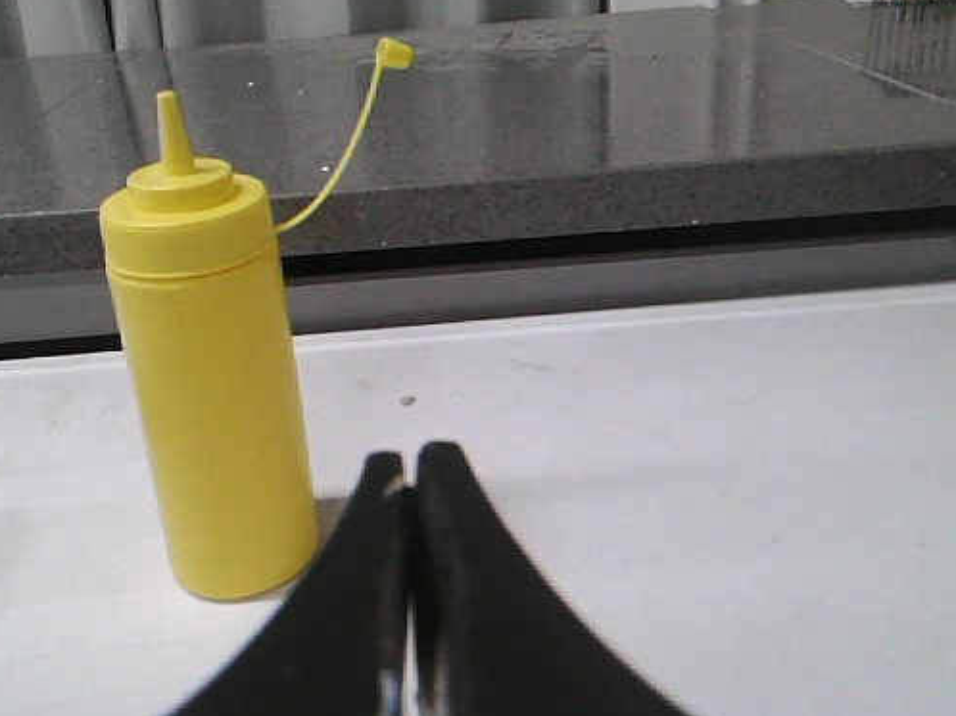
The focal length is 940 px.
Distance from the claw tips to the bottle seen at (x=194, y=267) is estimated at 22.6 cm.
